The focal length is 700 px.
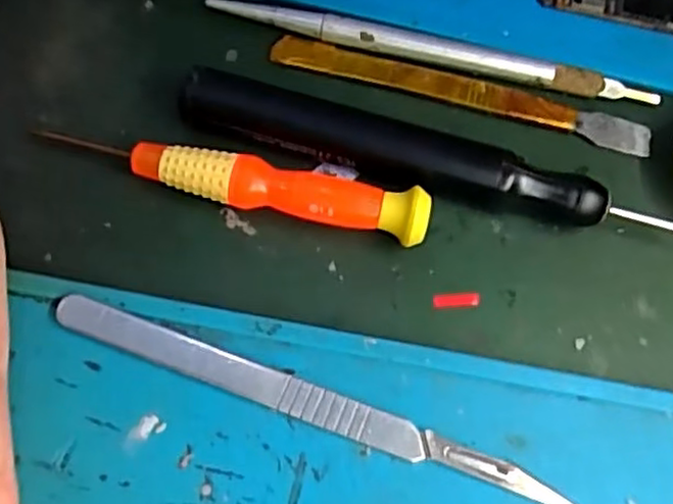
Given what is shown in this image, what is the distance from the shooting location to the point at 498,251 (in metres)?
0.200

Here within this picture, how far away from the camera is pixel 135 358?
0.179 metres

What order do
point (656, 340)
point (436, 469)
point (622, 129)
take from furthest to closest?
point (622, 129), point (656, 340), point (436, 469)

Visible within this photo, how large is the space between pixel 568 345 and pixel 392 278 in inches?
1.97

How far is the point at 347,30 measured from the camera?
21.9cm

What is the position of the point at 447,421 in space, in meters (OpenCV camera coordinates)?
(0.027, 0.042, 0.178)

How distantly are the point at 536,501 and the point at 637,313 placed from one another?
6.0 centimetres

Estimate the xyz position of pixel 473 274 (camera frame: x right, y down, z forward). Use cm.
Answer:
(3.8, 0.6, 19.7)

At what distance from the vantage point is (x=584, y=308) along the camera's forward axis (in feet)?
0.640

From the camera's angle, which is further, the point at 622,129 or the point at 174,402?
the point at 622,129

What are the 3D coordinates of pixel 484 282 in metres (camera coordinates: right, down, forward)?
(0.041, 0.008, 0.196)

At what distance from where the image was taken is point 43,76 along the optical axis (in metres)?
0.215

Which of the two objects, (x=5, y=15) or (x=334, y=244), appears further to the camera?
(x=5, y=15)

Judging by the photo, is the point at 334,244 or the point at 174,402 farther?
the point at 334,244

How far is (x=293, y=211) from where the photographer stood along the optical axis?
195 millimetres

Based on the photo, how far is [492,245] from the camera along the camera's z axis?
20.1 cm

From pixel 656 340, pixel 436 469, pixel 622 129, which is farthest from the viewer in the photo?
pixel 622 129

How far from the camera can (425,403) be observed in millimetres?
180

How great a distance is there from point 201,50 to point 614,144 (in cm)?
13.3

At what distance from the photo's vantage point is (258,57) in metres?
0.222

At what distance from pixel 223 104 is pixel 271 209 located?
0.035 meters

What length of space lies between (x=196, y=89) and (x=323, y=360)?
0.085m

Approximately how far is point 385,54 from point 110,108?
0.287 ft
